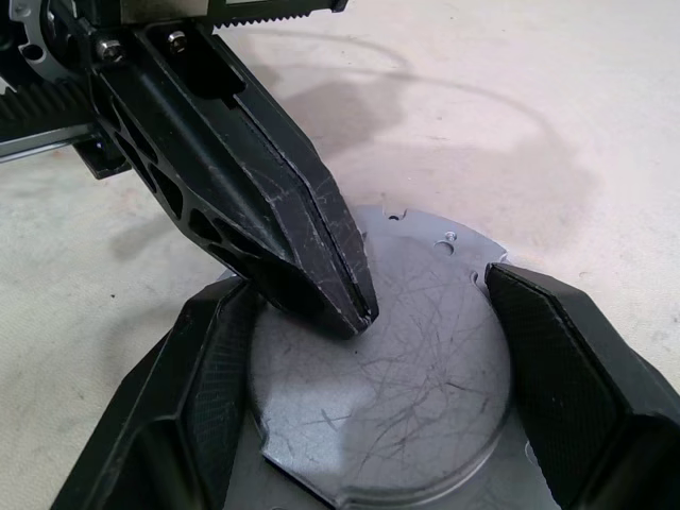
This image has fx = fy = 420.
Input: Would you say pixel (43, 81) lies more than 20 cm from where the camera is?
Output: Nope
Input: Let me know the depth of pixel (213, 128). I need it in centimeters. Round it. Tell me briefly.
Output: Depth: 8 cm.
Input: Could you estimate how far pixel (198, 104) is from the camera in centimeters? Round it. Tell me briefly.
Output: 8 cm from the camera.
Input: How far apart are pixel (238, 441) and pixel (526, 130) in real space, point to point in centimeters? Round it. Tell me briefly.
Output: Close to 17 cm.
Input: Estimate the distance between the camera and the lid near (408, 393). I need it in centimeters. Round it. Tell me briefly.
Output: 8 cm.
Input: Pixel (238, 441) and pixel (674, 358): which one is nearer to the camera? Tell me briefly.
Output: Pixel (238, 441).
